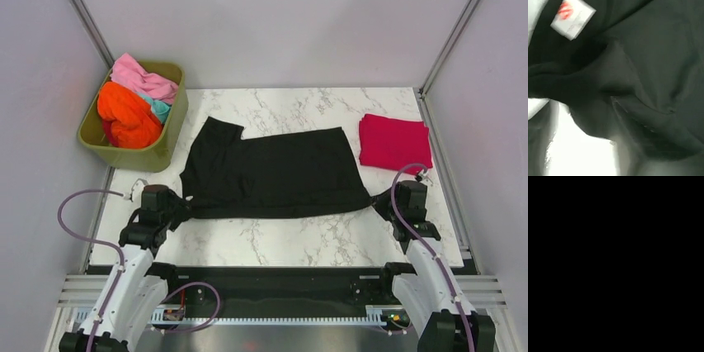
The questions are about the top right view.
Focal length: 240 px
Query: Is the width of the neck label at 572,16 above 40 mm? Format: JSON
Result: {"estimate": false}
